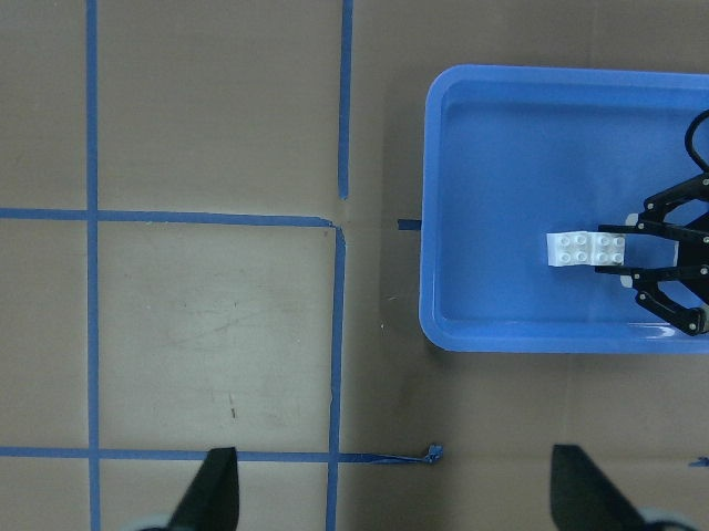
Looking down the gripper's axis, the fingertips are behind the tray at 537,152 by 36.4 cm.
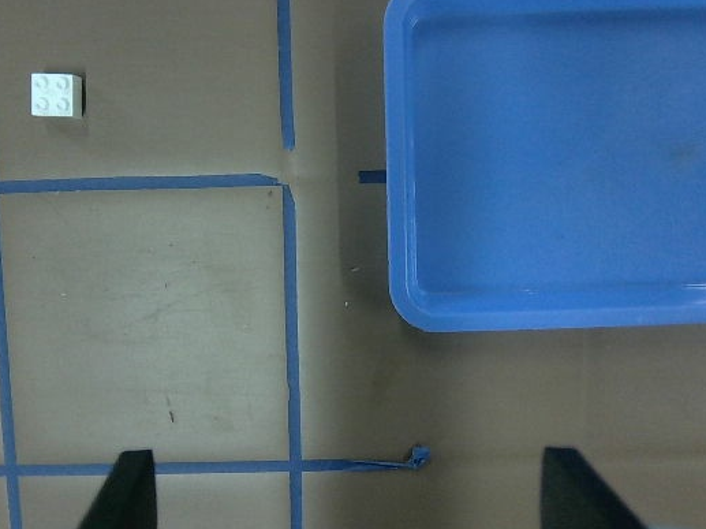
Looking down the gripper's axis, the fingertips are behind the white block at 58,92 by 33.9 cm.
